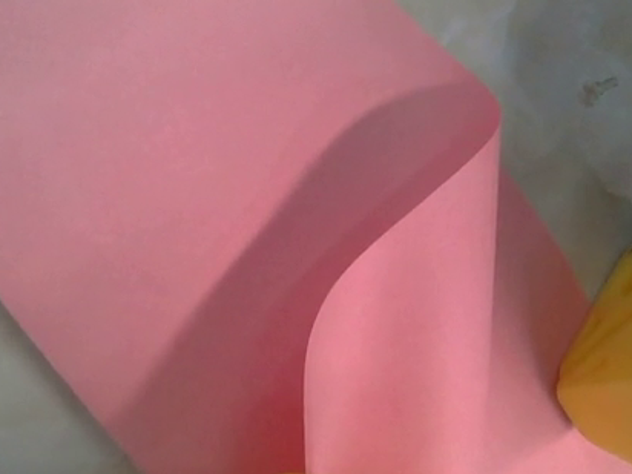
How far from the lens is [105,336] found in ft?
0.311

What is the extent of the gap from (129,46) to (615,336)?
10.3 centimetres

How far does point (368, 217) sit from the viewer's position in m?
0.119

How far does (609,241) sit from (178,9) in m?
0.108

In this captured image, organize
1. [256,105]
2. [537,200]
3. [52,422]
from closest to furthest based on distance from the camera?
[52,422] → [256,105] → [537,200]

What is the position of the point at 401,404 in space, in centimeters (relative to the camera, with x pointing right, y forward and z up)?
(1.5, 10.7, -3.0)

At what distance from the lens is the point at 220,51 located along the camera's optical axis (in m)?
0.113

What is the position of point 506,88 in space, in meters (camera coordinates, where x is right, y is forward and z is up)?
(0.043, 0.139, 0.033)

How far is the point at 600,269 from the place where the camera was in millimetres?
141

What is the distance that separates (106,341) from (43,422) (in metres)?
0.015

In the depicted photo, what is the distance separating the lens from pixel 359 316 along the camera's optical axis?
0.108m

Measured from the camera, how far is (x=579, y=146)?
5.71 inches

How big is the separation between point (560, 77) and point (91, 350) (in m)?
0.121

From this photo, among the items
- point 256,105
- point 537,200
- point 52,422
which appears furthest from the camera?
point 537,200

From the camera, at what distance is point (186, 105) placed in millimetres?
108

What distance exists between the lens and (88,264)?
9.6 centimetres

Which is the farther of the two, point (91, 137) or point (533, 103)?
point (533, 103)

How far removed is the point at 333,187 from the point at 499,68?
0.173 feet

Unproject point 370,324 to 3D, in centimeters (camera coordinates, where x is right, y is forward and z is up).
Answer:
(1.0, 10.8, -1.6)

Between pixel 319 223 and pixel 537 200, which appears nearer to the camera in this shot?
pixel 319 223

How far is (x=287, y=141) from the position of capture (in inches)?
4.51
